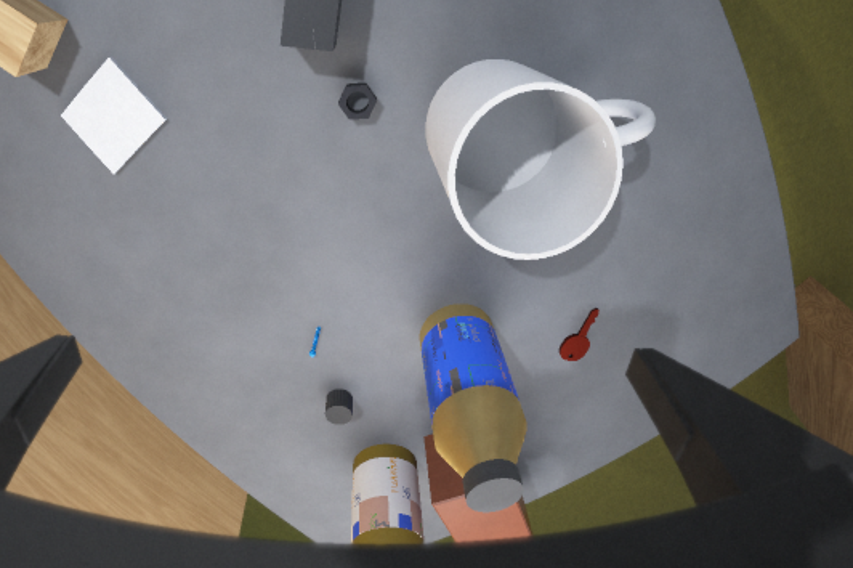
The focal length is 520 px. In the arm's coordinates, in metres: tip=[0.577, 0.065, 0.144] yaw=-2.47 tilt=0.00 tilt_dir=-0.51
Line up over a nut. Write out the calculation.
Nut: at (351, 111)
Spot straight below the gripper: (360, 106)
Error right in the picture ~ -0.004 m
Error up in the picture ~ 0.000 m
Picture right, in the arm's axes = (cos(yaw), sin(yaw)) = (cos(-2.47), sin(-2.47)) = (-0.783, -0.622)
Picture up, in the arm's axes = (-sin(yaw), cos(yaw)) = (0.622, -0.783)
Move = error right * picture right + error up * picture up = -0.004 * (-0.783, -0.622) + 0.000 * (0.622, -0.783) = (0.003, 0.002) m
Target = tip + move = (0.577, 0.065) + (0.003, 0.002) = (0.580, 0.067) m
Length of the move = sqrt(0.003**2 + 0.002**2) = 0.004 m
Already lined up (within 0.02 m)? 0.004 < 0.02, so yes
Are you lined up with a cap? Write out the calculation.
Cap: at (339, 406)
Spot straight below the gripper: (360, 106)
Error right in the picture ~ -0.011 m
Error up in the picture ~ -0.213 m
Picture right, in the arm's axes = (cos(yaw), sin(yaw)) = (cos(-2.47), sin(-2.47)) = (-0.783, -0.622)
Picture up, in the arm's axes = (-sin(yaw), cos(yaw)) = (0.622, -0.783)
Move = error right * picture right + error up * picture up = -0.011 * (-0.783, -0.622) + (-0.213) * (0.622, -0.783) = (-0.124, 0.174) m
Target = tip + move = (0.577, 0.065) + (-0.124, 0.174) = (0.453, 0.239) m
Length of the move = sqrt((-0.124)**2 + 0.174**2) = 0.214 m
Lined up (within 0.02 m)? 0.214 >= 0.02, so no
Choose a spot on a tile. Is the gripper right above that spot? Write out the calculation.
Tile: at (113, 116)
Spot straight below the gripper: (360, 106)
Error right in the picture ~ -0.154 m
Error up in the picture ~ -0.003 m
Picture right, in the arm's axes = (cos(yaw), sin(yaw)) = (cos(-2.47), sin(-2.47)) = (-0.783, -0.622)
Picture up, in the arm's axes = (-sin(yaw), cos(yaw)) = (0.622, -0.783)
Move = error right * picture right + error up * picture up = -0.154 * (-0.783, -0.622) + (-0.003) * (0.622, -0.783) = (0.119, 0.098) m
Target = tip + move = (0.577, 0.065) + (0.119, 0.098) = (0.696, 0.163) m
Length of the move = sqrt(0.119**2 + 0.098**2) = 0.154 m
Lined up (within 0.02 m)? 0.154 >= 0.02, so no
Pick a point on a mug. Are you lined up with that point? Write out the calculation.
Mug: at (528, 156)
Spot straight below the gripper: (360, 106)
Error right in the picture ~ 0.103 m
Error up in the picture ~ -0.025 m
Picture right, in the arm's axes = (cos(yaw), sin(yaw)) = (cos(-2.47), sin(-2.47)) = (-0.783, -0.622)
Picture up, in the arm's axes = (-sin(yaw), cos(yaw)) = (0.622, -0.783)
Move = error right * picture right + error up * picture up = 0.103 * (-0.783, -0.622) + (-0.025) * (0.622, -0.783) = (-0.096, -0.044) m
Target = tip + move = (0.577, 0.065) + (-0.096, -0.044) = (0.481, 0.021) m
Length of the move = sqrt((-0.096)**2 + (-0.044)**2) = 0.106 m
Lined up (within 0.02 m)? 0.106 >= 0.02, so no
